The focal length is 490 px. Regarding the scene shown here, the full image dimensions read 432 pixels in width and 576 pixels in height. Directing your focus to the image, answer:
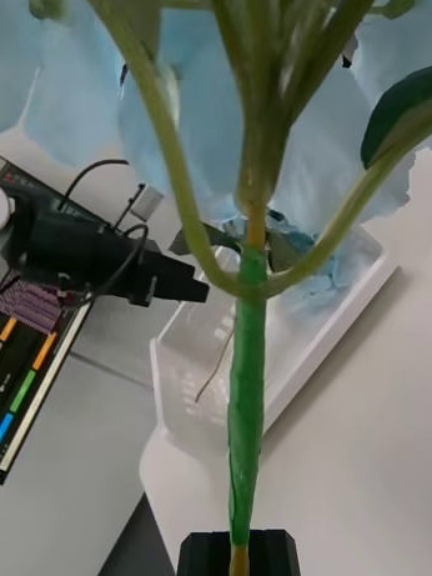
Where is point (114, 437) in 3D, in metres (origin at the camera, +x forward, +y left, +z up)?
(2.452, 0.509, -0.753)

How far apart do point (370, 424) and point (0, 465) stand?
1.59 m

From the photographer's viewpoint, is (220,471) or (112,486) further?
(112,486)

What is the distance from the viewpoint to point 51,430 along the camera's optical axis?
230.7cm

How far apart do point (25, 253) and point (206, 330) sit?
0.37 meters

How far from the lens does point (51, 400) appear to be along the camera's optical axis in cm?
227.9

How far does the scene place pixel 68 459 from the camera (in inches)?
93.31

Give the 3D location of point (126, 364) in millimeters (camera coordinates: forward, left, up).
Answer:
(2392, 433, -372)

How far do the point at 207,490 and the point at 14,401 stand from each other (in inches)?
51.40

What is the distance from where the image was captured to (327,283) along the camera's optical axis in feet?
2.04

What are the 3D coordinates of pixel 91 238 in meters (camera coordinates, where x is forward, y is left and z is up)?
(0.538, 0.134, 0.054)

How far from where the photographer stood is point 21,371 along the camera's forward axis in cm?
181.0

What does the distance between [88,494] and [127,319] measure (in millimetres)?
922

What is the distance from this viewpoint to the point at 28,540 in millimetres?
2358

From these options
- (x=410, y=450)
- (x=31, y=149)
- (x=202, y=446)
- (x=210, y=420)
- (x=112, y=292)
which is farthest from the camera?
(x=31, y=149)

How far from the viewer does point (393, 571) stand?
38.9cm

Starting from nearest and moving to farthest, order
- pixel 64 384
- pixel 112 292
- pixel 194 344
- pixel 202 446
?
pixel 112 292, pixel 202 446, pixel 194 344, pixel 64 384

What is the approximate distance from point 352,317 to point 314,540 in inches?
9.46

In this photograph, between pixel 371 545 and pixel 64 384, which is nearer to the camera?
pixel 371 545

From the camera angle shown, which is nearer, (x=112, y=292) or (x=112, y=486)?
(x=112, y=292)

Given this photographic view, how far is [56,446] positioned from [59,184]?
122.2 centimetres

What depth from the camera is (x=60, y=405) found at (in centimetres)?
230.4

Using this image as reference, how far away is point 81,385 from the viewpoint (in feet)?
7.64
